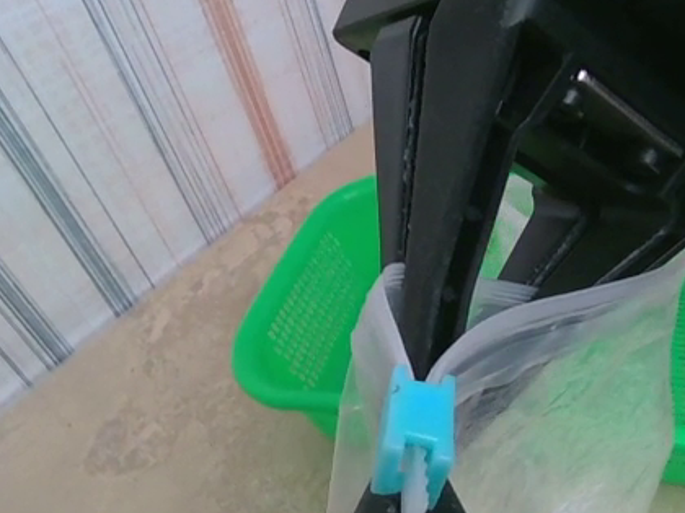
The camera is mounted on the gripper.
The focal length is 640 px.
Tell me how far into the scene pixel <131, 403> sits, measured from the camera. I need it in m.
That's 0.589 m.

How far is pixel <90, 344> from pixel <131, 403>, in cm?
~11.6 cm

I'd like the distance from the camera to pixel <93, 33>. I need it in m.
0.643 m, roughly.

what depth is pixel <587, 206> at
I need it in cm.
Pixel <587, 206> sits about 12.8 cm away.

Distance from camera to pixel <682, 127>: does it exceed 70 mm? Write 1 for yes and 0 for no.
1

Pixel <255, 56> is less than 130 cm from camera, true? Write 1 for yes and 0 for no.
1

